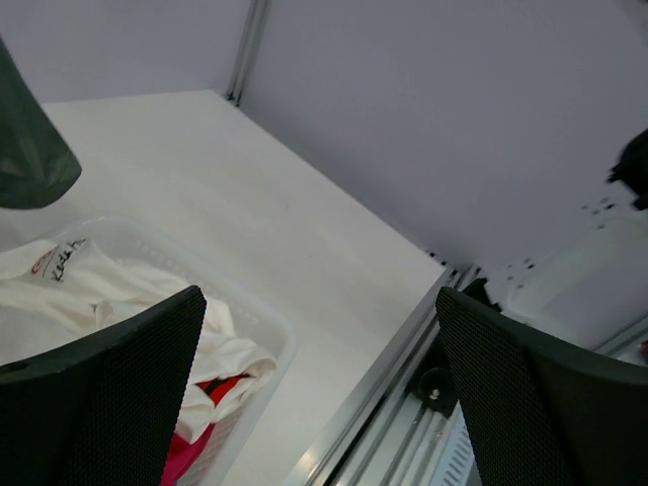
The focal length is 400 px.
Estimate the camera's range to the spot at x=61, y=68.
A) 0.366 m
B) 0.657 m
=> B
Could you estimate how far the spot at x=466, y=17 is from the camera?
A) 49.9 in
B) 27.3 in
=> B
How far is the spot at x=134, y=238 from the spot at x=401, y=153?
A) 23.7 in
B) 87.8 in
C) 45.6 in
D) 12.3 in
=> A
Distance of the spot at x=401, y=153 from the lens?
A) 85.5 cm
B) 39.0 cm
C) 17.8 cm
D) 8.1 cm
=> A
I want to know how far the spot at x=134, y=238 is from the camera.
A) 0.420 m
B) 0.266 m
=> A
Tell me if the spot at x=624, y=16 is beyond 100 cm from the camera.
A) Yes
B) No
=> B
